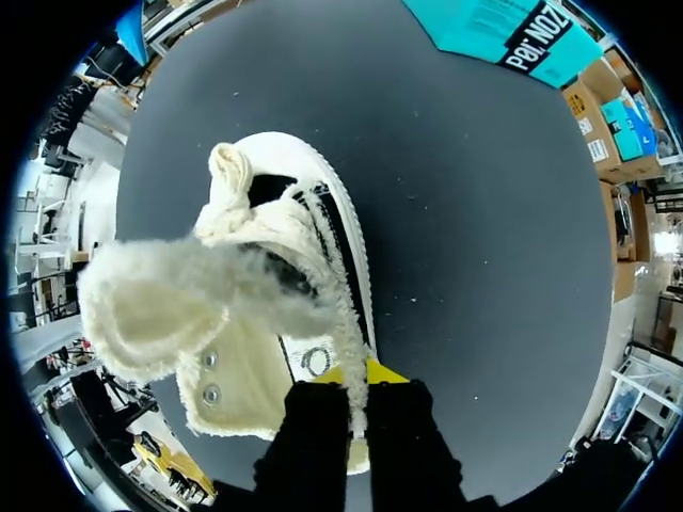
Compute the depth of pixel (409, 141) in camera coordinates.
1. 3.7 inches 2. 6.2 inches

2. 6.2 inches

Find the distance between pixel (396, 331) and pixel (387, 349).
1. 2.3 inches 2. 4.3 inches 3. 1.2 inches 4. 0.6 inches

4. 0.6 inches

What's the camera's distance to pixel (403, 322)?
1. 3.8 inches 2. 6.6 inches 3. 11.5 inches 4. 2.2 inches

2. 6.6 inches

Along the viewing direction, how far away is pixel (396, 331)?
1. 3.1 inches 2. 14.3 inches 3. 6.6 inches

3. 6.6 inches

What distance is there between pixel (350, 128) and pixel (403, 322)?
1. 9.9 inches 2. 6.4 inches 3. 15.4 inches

2. 6.4 inches

